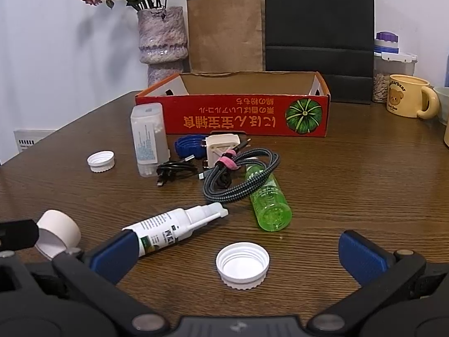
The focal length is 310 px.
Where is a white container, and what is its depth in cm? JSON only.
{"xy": [151, 145], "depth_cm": 37.3}
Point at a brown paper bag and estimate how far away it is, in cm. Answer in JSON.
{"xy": [226, 41], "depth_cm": 73.5}
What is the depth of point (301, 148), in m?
0.452
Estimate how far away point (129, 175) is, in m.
0.396
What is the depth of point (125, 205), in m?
0.329
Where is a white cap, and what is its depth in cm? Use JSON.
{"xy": [242, 263], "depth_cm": 22.5}
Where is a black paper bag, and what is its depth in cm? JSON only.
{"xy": [318, 8], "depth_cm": 61.3}
